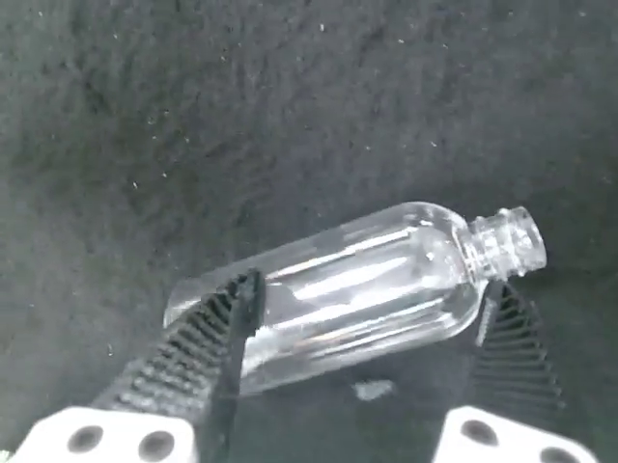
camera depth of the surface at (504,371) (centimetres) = 8.9
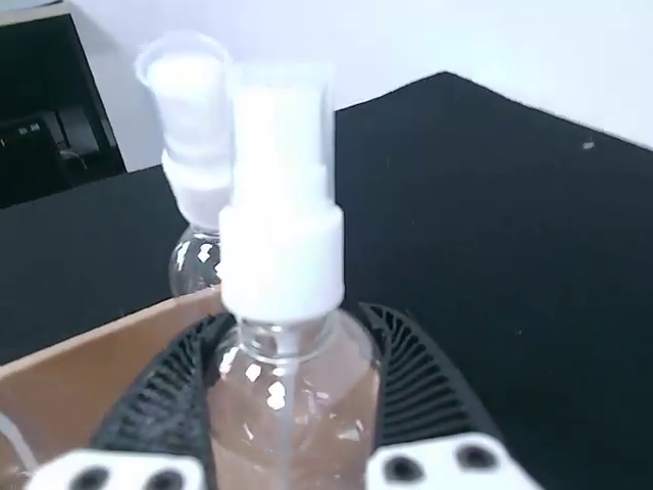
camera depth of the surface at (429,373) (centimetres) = 9.7
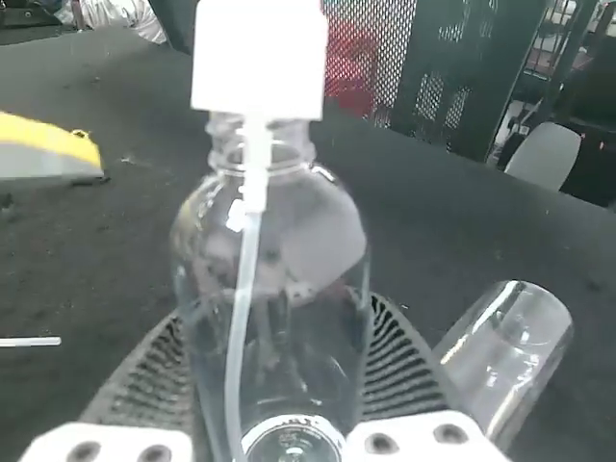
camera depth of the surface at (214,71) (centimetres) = 9.7
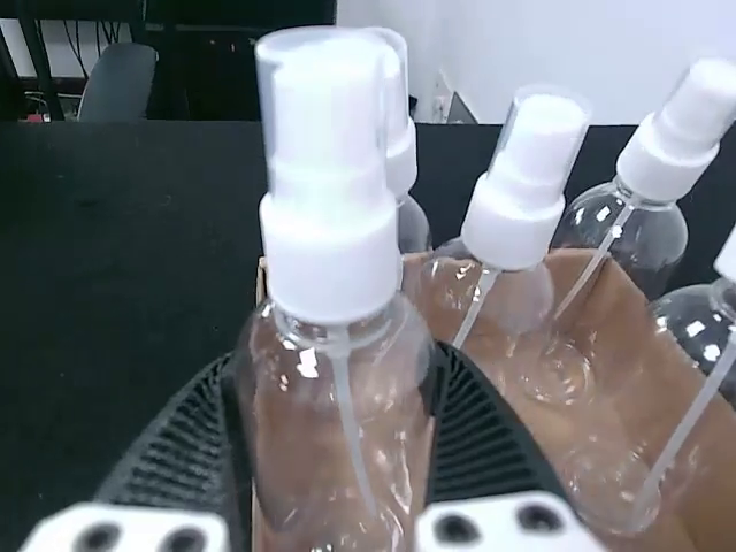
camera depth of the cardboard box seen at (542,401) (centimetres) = 22.2
